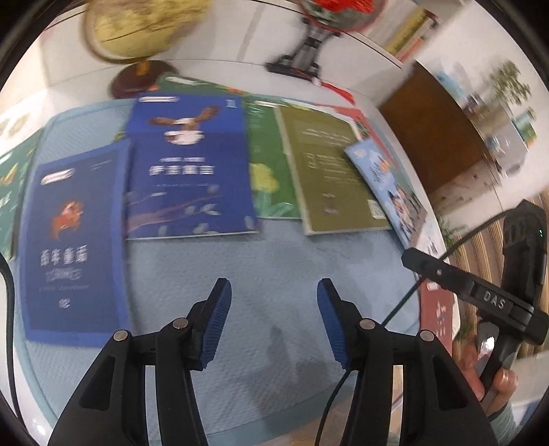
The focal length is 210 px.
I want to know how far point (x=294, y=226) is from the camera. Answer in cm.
25.4
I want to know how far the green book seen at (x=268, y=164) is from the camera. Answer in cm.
26.5
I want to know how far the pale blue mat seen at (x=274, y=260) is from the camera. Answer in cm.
22.9
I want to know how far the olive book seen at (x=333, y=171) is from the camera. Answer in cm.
29.2
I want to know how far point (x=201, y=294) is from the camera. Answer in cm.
18.8
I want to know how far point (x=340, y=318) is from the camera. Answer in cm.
7.9
